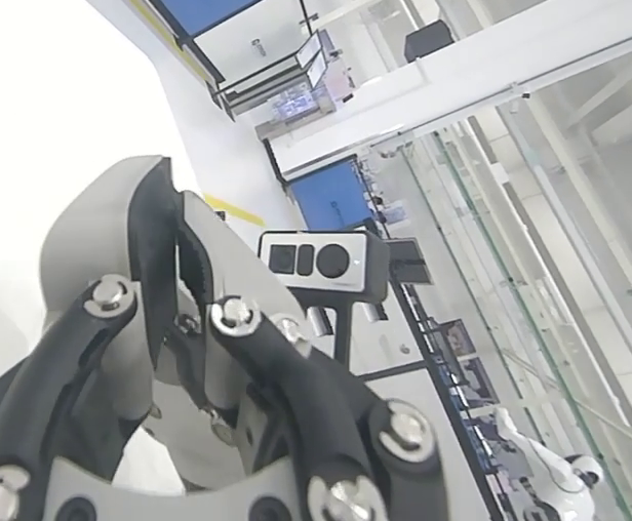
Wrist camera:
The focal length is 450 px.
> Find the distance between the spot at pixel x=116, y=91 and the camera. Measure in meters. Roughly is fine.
0.48 m
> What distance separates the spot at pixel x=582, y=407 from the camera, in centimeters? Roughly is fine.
549 cm
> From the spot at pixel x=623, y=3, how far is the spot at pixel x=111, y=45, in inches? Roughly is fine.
136 in
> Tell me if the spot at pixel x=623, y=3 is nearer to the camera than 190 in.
yes
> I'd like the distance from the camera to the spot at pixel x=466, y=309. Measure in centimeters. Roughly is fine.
527 cm
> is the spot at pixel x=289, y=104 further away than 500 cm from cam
no
